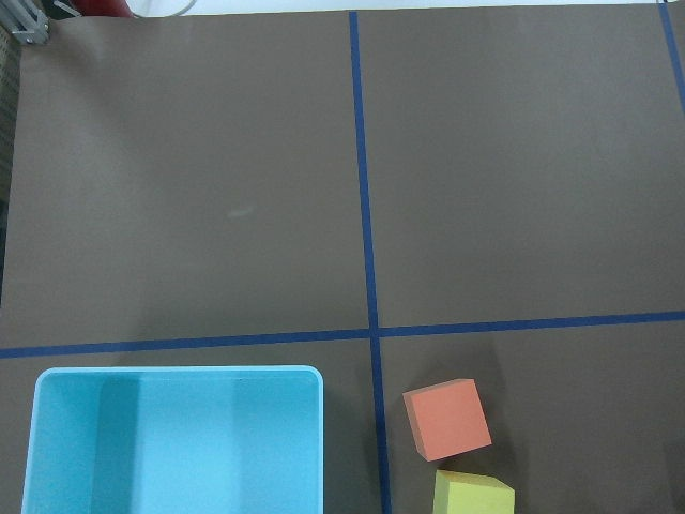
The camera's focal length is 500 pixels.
Verify: the point at <508, 70> has smaller depth from the camera than the point at <468, 411>.

No

Please report the distance between the lens and the point at <568, 488>.

50.9 centimetres

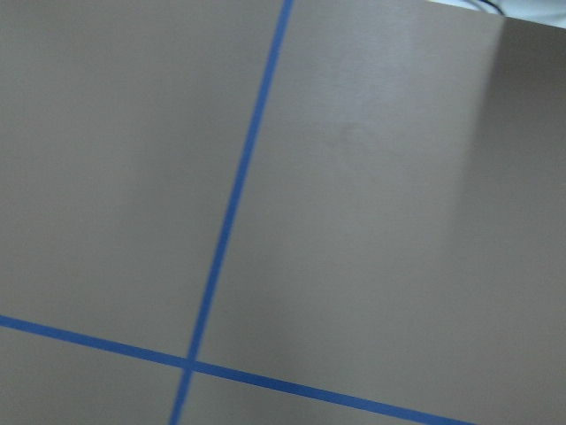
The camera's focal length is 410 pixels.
Please report the distance between the lens and the point at <544, 139>.

40.6 centimetres

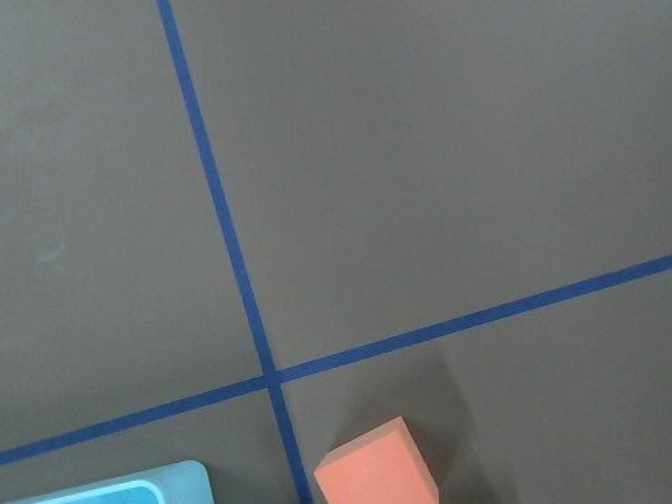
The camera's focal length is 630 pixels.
Please report the distance between the lens and the point at <176, 294>.

49.9 centimetres

